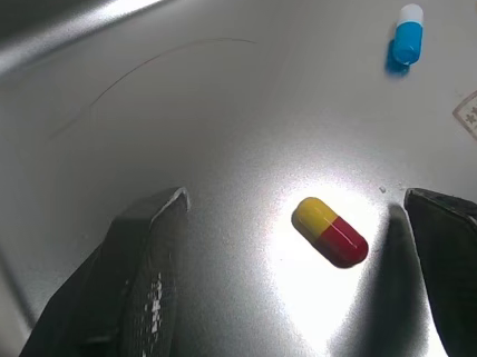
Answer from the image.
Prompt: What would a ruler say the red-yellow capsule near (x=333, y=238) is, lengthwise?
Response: 19 millimetres

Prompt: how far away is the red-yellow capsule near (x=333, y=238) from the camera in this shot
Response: 100 millimetres

